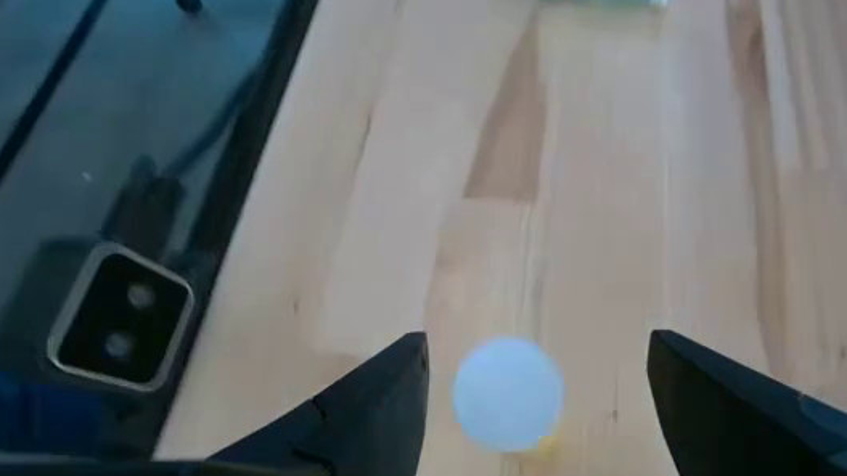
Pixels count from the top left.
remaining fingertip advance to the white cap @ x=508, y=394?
1.0 cm.

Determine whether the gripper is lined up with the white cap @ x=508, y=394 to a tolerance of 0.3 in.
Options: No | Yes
No

